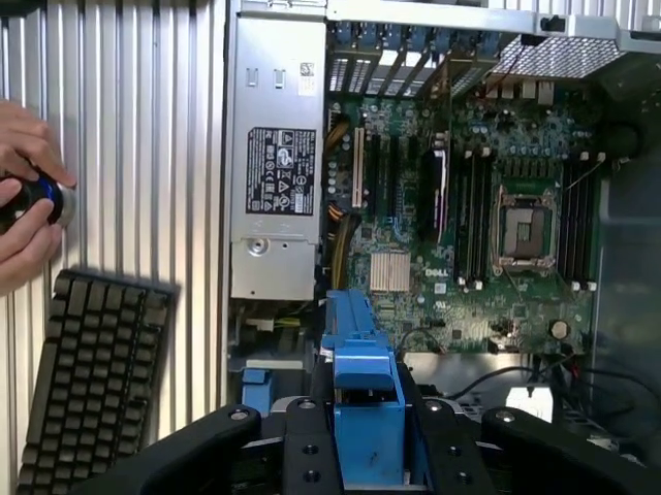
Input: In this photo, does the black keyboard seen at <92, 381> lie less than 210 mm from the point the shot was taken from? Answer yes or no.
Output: no
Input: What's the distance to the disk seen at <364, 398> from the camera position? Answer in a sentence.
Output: The disk seen at <364, 398> sits about 119 mm away.
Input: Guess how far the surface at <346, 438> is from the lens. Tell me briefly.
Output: Around 113 mm.
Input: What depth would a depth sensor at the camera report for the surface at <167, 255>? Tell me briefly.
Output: Approximately 475 mm.
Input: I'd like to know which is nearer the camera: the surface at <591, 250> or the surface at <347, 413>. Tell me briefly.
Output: The surface at <347, 413>.
